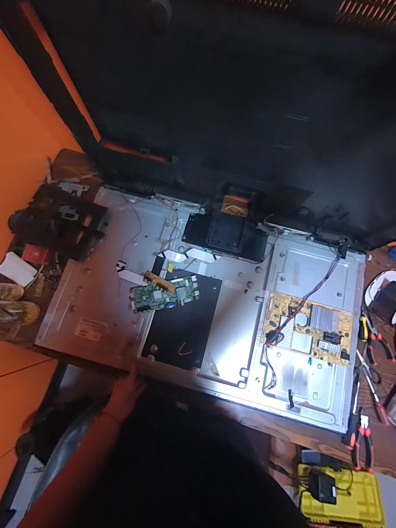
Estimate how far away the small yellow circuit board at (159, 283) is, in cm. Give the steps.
Edge pixels: (143, 274), (174, 290)
Actual span across the view ≈ 11.2 cm
Apparent span = sqrt((174 - 143)^2 + (290 - 274)^2) = 35 px
Focal length ≈ 220 px
Distance from the camera = focal length * actual span / apparent span = 220 * 11.2 / 35 = 70.4 cm
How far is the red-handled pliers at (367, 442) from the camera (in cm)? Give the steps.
Edge pixels: (361, 407), (361, 470)
Actual span across the view ≈ 17.9 cm
Apparent span = 470 - 407 = 63 px
Distance from the camera = focal length * actual span / apparent span = 220 * 17.9 / 63 = 62.5 cm
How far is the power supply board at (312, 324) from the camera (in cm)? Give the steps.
Edge pixels: (264, 315), (351, 340)
Actual span across the view ≈ 28.3 cm
Apparent span = sqrt((351 - 264)^2 + (340 - 315)^2) = 91 px
Distance from the camera = focal length * actual span / apparent span = 220 * 28.3 / 91 = 68.4 cm
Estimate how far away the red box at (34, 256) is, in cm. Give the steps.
Edge pixels: (23, 251), (51, 259)
Actual span across the view ≈ 9.7 cm
Apparent span = sqrt((51 - 23)^2 + (259 - 251)^2) = 29 px
Distance from the camera = focal length * actual span / apparent span = 220 * 9.7 / 29 = 73.6 cm
